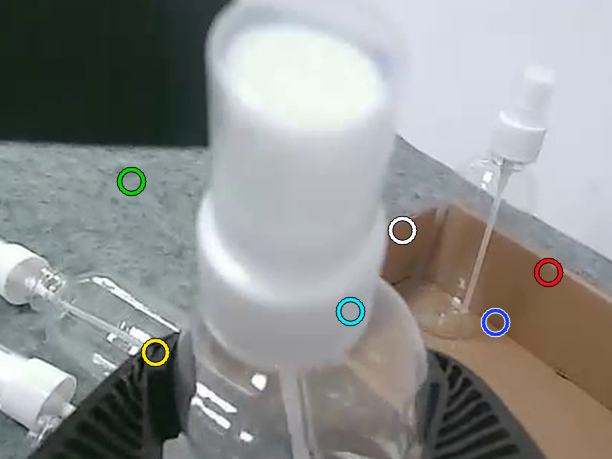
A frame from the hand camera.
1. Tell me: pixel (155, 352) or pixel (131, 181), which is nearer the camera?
pixel (155, 352)
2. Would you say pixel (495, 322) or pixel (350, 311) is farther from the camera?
pixel (495, 322)
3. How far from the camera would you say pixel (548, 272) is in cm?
34.4 cm
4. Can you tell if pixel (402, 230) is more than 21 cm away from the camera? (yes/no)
yes
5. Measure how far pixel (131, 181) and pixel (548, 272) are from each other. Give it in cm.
26.3 cm
